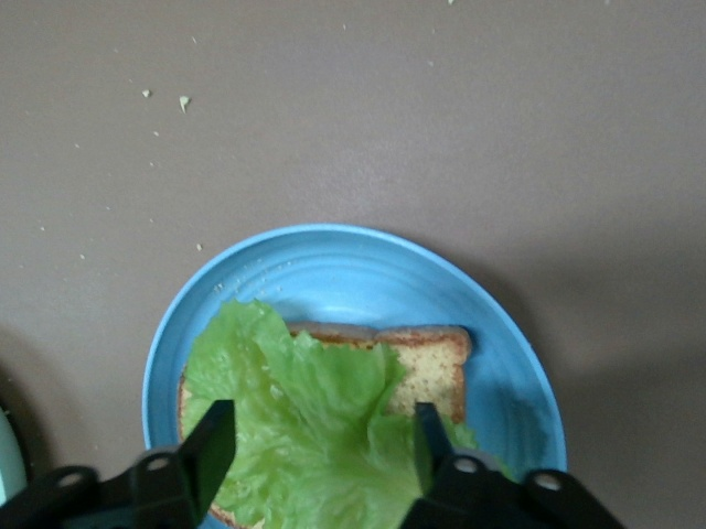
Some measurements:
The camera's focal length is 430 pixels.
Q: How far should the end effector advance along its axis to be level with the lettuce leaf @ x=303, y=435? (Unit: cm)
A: 1.1 cm forward.
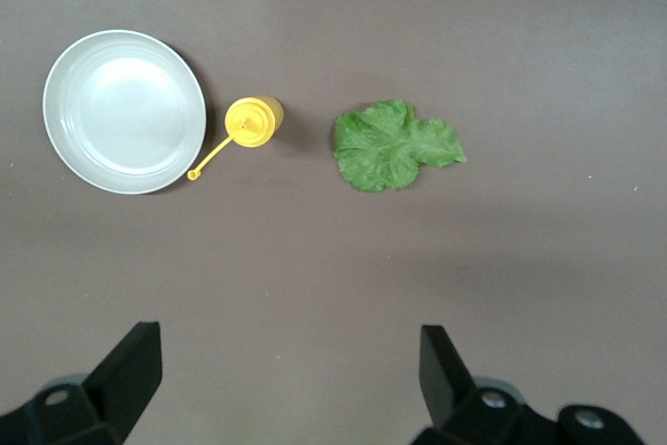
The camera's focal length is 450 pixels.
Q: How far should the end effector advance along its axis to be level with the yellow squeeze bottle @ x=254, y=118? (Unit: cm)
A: 25.9 cm forward.
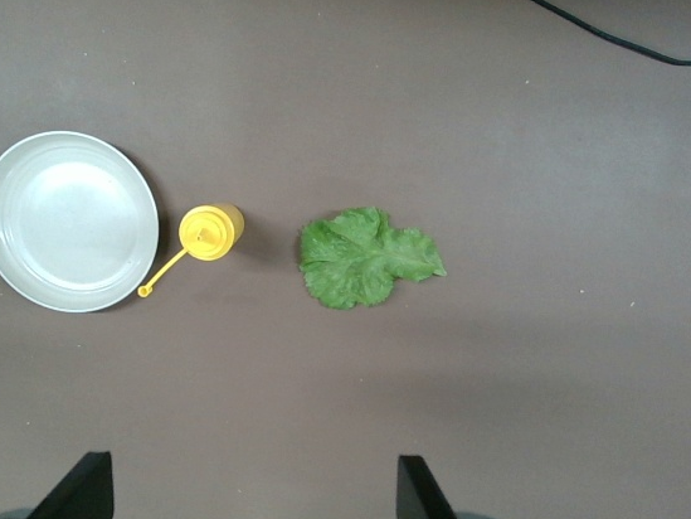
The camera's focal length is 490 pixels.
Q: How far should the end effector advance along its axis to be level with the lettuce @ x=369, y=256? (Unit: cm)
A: 40.0 cm forward.
